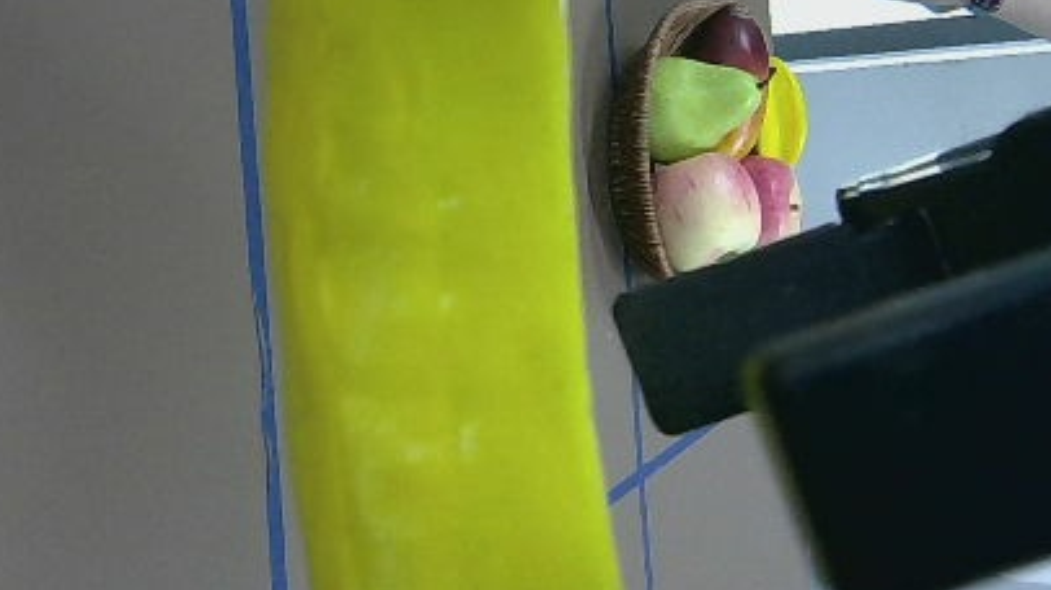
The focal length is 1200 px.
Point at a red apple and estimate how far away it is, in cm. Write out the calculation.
Pixel: (710, 218)
Edge pixels: (657, 223), (757, 194)
Apparent span = sqrt((757 - 657)^2 + (223 - 194)^2) = 104 px
Physical span: about 7.0 cm
Depth = focal length * physical span / apparent span = 1200 * 7.0 / 104 = 80.8 cm
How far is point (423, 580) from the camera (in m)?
0.127
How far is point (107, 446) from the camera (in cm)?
44.3
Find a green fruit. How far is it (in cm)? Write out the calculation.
Pixel: (697, 102)
Edge pixels: (705, 63), (705, 151)
Apparent span = 151 - 63 = 88 px
Physical span: about 6.0 cm
Depth = focal length * physical span / apparent span = 1200 * 6.0 / 88 = 81.8 cm
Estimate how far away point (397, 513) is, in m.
0.129
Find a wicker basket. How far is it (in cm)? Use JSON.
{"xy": [630, 115], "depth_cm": 81.8}
